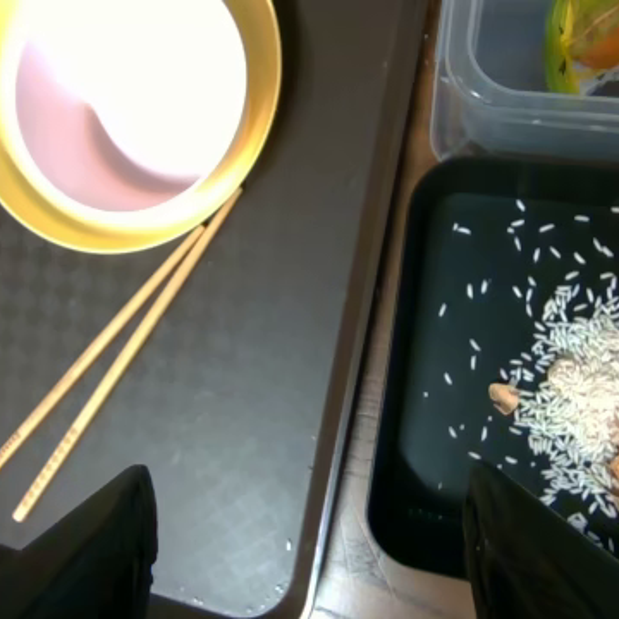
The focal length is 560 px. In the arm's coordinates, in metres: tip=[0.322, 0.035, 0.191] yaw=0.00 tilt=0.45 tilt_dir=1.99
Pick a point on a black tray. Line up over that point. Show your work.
Black tray: pixel (226, 411)
Spot straight below the gripper: (375, 368)
Error right in the image ≈ -0.082 m
Error up in the image ≈ -0.027 m
Image right, in the arm's axes = (cos(yaw), sin(yaw)) = (cos(0.00), sin(0.00)) = (1.000, 0.000)
Image up, in the arm's axes = (-sin(yaw), cos(yaw)) = (0.000, 1.000)
Move = error right * image right + error up * image up = -0.082 * (1.000, 0.000) + (-0.027) * (0.000, 1.000) = (-0.082, -0.027) m
New position = tip + move = (0.322, 0.035) + (-0.082, -0.027) = (0.240, 0.008) m
Distance to move = sqrt((-0.082)^2 + (-0.027)^2) = 0.086 m
Lined up before the move (within 0.02 m)? 0.086 >= 0.02, so no
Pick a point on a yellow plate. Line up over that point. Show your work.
Yellow plate: pixel (95, 238)
Spot straight below the gripper: (375, 368)
Error right in the image ≈ -0.151 m
Error up in the image ≈ 0.068 m
Image right, in the arm's axes = (cos(yaw), sin(yaw)) = (cos(0.00), sin(0.00)) = (1.000, 0.000)
Image up, in the arm's axes = (-sin(yaw), cos(yaw)) = (0.000, 1.000)
Move = error right * image right + error up * image up = -0.151 * (1.000, 0.000) + 0.068 * (0.000, 1.000) = (-0.151, 0.068) m
New position = tip + move = (0.322, 0.035) + (-0.151, 0.068) = (0.171, 0.103) m
Distance to move = sqrt((-0.151)^2 + 0.068^2) = 0.166 m
Lined up before the move (within 0.02 m)? 0.166 >= 0.02, so no
